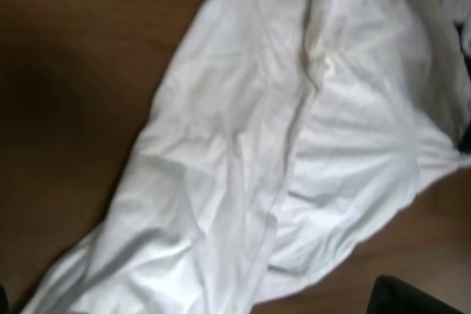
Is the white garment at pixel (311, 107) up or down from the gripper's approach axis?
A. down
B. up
A
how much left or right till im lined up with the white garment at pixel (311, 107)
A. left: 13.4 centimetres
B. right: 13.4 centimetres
B
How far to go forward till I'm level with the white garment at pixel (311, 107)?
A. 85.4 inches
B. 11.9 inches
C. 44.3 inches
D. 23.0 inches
B
